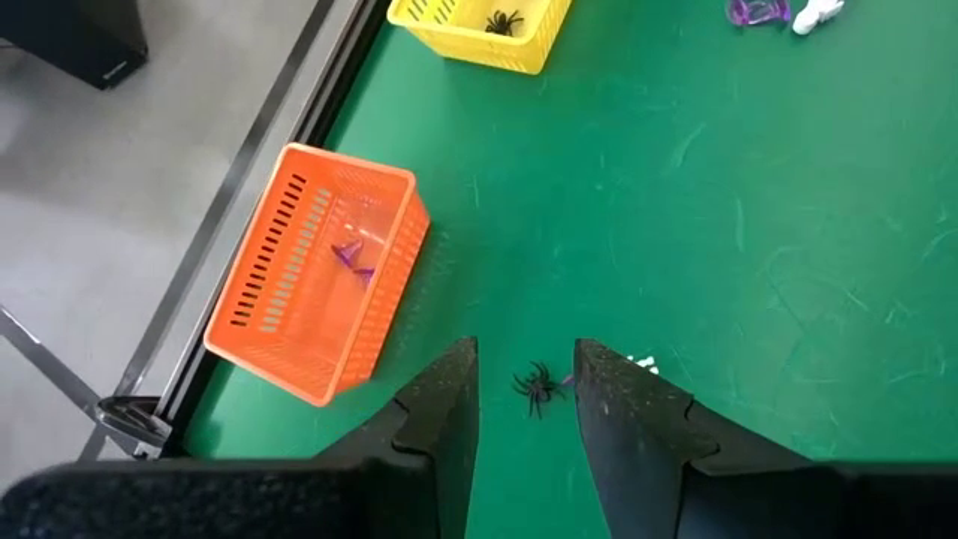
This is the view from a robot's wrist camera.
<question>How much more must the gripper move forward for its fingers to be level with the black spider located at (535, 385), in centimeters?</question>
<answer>Around 16.4 centimeters.</answer>
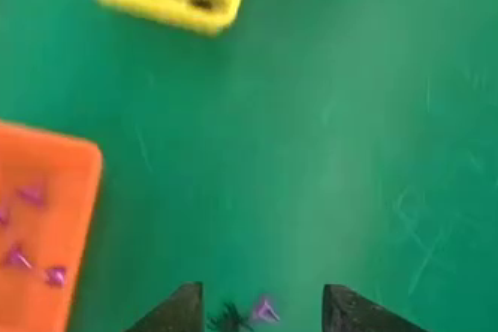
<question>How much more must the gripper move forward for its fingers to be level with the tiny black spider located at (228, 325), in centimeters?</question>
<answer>Around 20.4 centimeters.</answer>
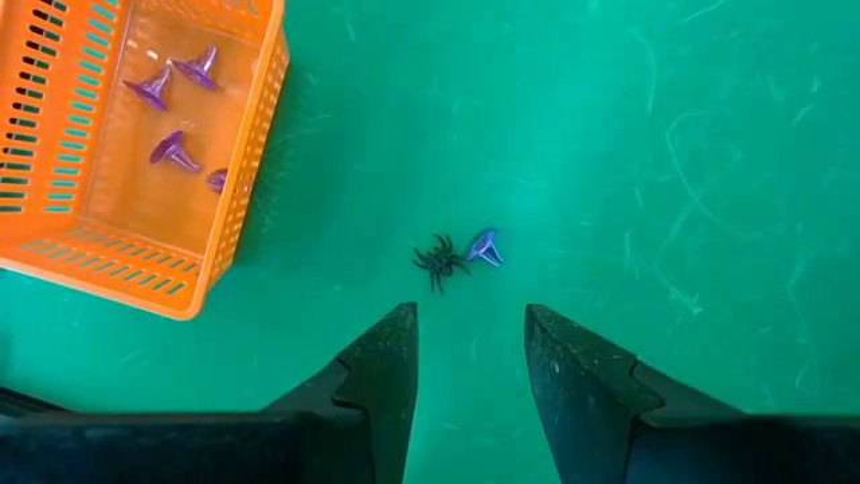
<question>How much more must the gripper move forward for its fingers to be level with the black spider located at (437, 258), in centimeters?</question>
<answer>Around 13.7 centimeters.</answer>
